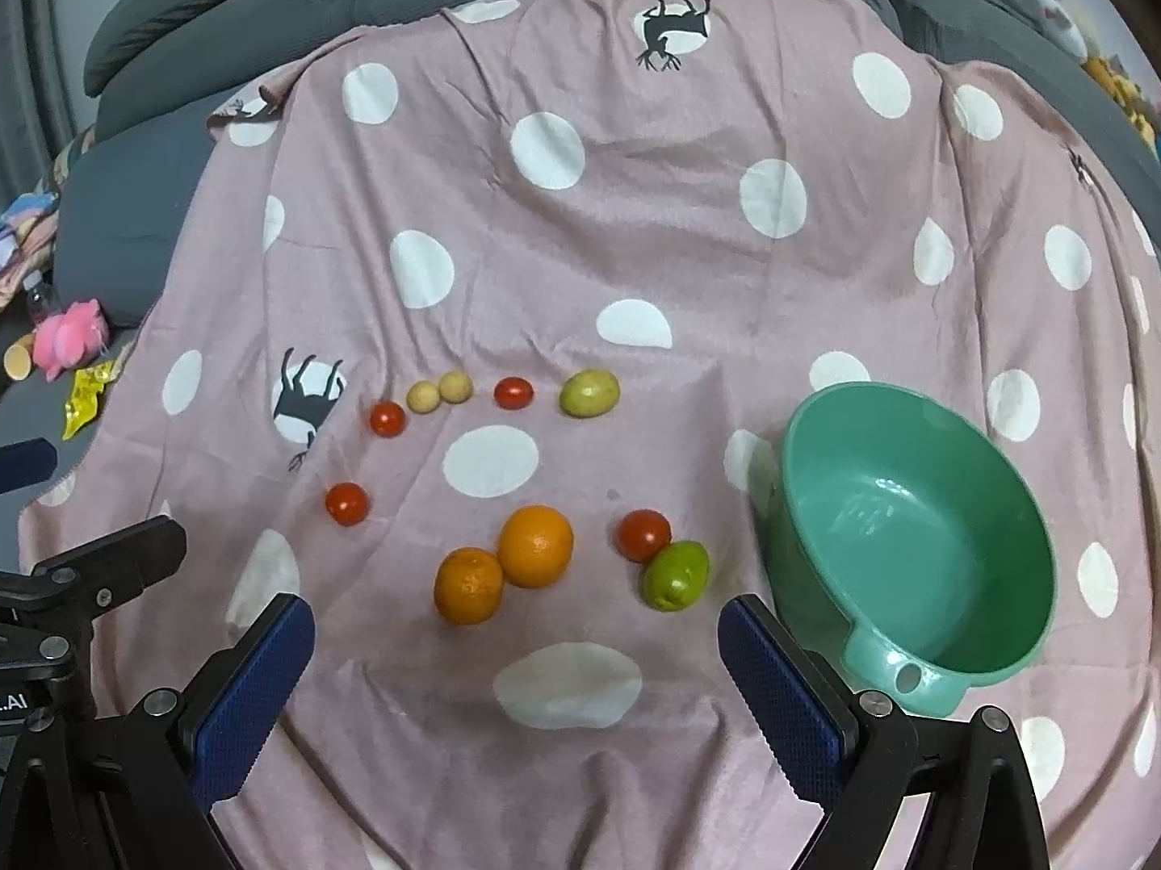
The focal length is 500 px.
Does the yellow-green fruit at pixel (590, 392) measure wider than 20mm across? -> Yes.
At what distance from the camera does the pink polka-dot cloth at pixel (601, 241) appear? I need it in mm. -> 400mm.
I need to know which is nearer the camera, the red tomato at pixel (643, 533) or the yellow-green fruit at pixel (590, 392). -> The red tomato.
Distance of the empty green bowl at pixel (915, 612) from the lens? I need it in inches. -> 9.0in.
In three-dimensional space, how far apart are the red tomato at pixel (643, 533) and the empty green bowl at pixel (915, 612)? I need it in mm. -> 197mm.
